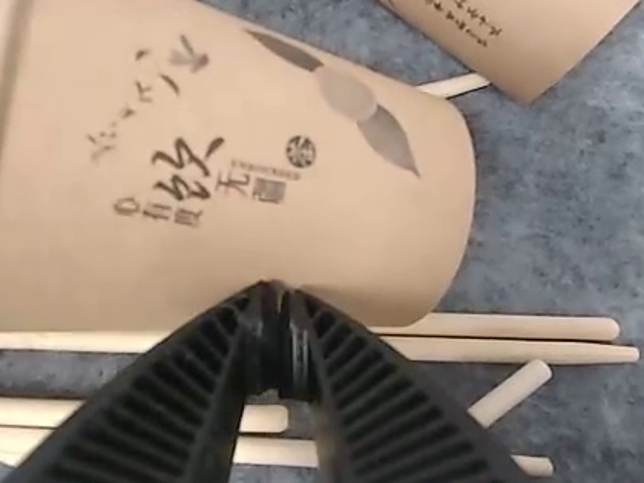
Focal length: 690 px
i need the depth for the surface at column 571, row 236
I need it in cm. Round it. Digits only. -> 19
I wonder if the surface at column 137, row 218 is further away from the camera than the surface at column 488, row 193. -> nope
Give me the depth of the surface at column 583, row 456. I need it in cm. Round it. Digits only. -> 17
Compute the depth of the surface at column 215, row 158 in camera coordinates. I need it in cm. Round it. Digits only. -> 11
How far from the camera would you say the surface at column 101, row 453 is (cm)? Round it. Digits only. -> 9
